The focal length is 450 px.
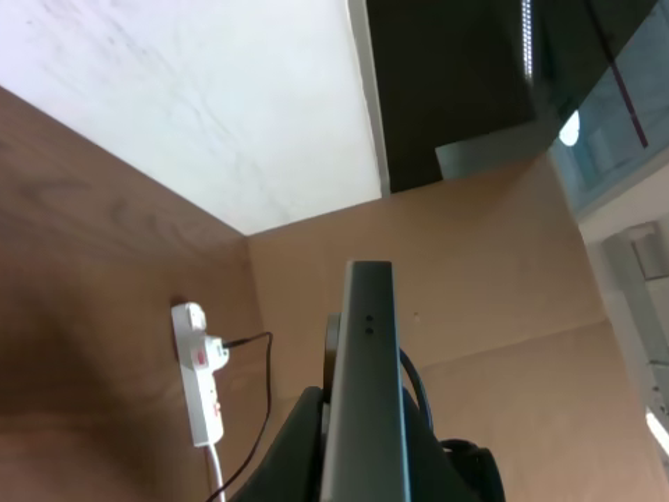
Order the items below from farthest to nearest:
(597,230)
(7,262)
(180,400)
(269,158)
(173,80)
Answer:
1. (597,230)
2. (269,158)
3. (180,400)
4. (173,80)
5. (7,262)

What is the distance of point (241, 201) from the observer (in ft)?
3.060

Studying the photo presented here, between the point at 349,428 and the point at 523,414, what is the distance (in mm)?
1017

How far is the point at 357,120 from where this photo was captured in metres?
0.721

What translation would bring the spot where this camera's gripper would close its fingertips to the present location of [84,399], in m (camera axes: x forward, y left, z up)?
(0.374, 0.257, -0.117)

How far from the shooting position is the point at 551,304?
3.196 ft

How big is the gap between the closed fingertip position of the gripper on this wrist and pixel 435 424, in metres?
0.977

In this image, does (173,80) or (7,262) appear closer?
(7,262)

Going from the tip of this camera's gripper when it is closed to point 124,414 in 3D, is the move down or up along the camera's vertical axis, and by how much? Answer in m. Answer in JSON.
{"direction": "down", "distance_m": 0.152}

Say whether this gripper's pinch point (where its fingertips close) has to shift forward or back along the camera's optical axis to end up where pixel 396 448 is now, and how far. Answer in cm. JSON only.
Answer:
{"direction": "back", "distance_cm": 2.8}

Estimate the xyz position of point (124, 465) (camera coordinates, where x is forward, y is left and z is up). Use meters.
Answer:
(0.500, 0.227, -0.232)

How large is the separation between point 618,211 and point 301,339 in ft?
7.314

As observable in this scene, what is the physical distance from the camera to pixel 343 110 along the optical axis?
0.677 m

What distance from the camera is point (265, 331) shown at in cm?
110.3

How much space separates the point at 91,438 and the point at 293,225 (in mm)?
734

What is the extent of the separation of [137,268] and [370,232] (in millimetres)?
585

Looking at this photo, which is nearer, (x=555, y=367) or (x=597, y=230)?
(x=555, y=367)

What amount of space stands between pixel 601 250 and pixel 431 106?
302.5 cm

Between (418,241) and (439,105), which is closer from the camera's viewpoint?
(439,105)

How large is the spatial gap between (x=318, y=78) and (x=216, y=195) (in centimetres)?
36.8

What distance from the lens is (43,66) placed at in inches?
18.11

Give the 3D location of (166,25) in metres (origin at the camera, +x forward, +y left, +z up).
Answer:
(0.446, 0.163, 0.219)

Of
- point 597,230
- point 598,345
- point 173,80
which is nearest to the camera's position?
point 173,80

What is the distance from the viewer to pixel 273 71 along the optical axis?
0.553 meters

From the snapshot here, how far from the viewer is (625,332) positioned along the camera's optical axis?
3.056 m

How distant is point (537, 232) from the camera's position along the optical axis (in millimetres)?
1007

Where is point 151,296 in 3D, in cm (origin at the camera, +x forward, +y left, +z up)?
(65.2, 25.7, -6.4)
